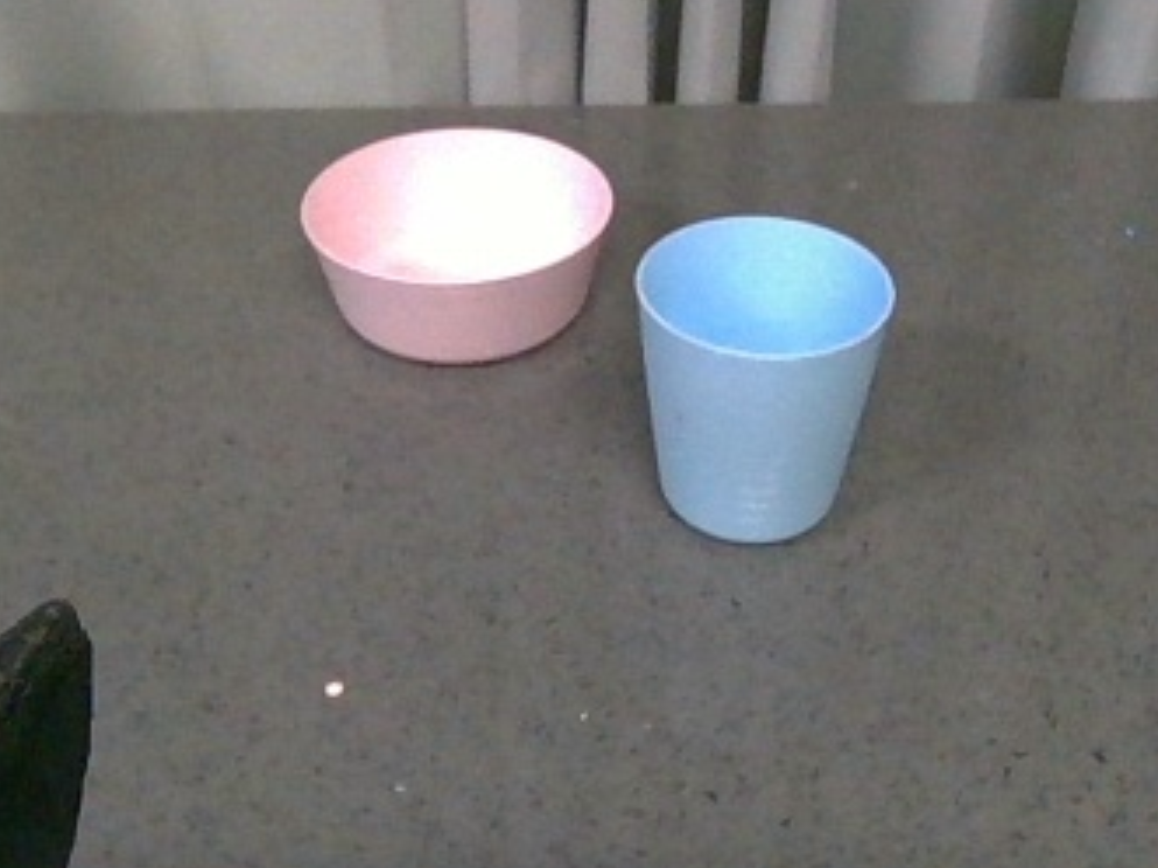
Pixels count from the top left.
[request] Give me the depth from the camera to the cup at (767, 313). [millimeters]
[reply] 456
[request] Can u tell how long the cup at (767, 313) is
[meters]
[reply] 0.103
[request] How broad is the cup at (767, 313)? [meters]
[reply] 0.065
